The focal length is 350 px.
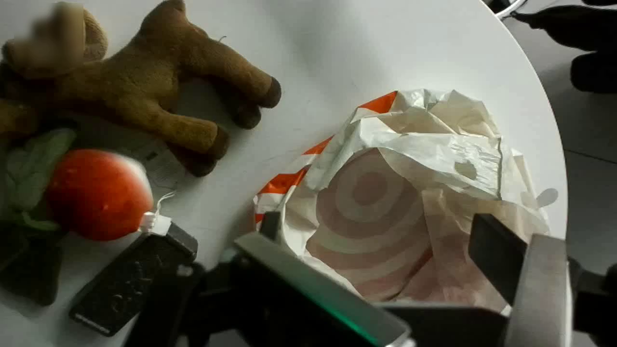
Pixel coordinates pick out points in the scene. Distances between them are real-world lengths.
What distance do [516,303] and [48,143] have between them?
0.317m

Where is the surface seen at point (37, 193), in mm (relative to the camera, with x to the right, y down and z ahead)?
(-199, 13, 259)

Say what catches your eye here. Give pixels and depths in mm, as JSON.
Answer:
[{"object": "brown plush animal", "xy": [145, 91], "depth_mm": 272}, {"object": "black oblong case", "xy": [135, 279], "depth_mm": 344}]

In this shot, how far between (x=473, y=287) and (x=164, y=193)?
35.7 cm

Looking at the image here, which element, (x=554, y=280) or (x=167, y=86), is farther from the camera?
(x=167, y=86)

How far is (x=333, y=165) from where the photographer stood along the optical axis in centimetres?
32.6

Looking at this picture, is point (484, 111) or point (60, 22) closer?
point (60, 22)

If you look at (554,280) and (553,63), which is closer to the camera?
(554,280)

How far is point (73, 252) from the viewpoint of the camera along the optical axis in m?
0.349

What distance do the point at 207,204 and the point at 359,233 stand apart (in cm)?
18.3

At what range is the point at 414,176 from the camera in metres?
0.372

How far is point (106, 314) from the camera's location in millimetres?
351

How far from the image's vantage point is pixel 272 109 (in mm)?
357

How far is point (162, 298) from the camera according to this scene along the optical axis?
9.2 centimetres

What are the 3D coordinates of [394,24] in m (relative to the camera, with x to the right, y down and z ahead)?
(0.086, -0.154, 0.361)

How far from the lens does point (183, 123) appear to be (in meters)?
0.297

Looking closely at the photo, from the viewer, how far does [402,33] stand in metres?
0.366

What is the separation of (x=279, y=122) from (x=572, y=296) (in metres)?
0.301
